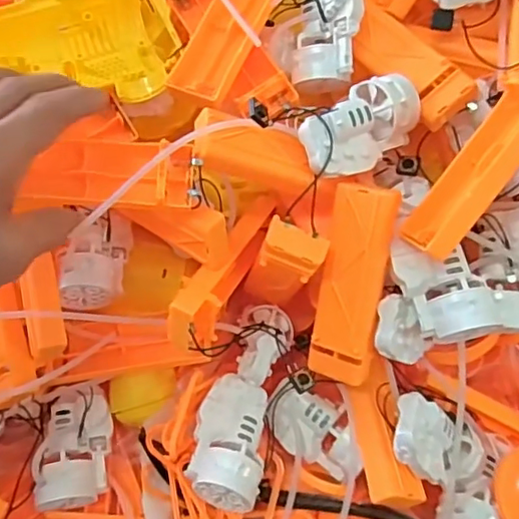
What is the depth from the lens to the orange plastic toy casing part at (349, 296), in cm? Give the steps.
Opposite edges: (371, 186), (336, 381)
True span parallel to the image plane ≈ 10.8 cm
Span in pixels = √((371 - 336)² + (381 - 186)²) = 198 px
Focal length ≈ 580 px
Distance = focal length × true span / span in pixels = 580 × 10.8 / 198 = 31.6 cm
